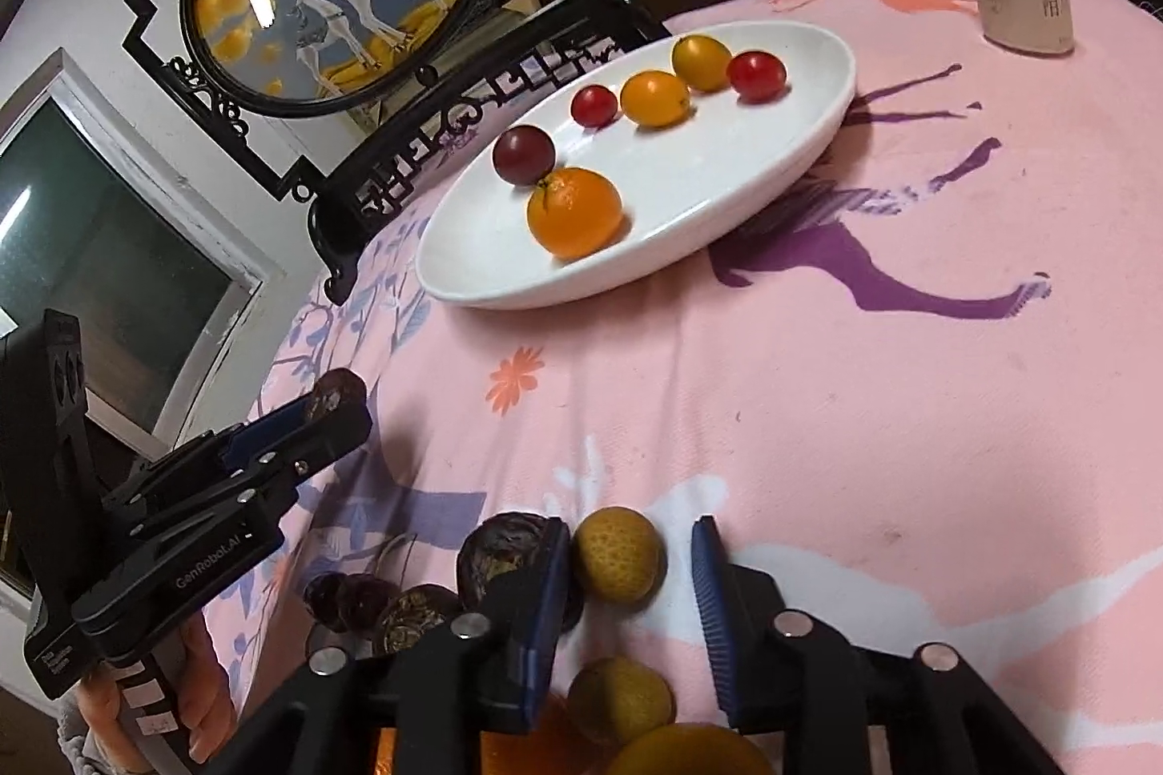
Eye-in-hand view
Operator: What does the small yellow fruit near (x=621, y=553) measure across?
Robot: About 0.9 inches, judging by the image.
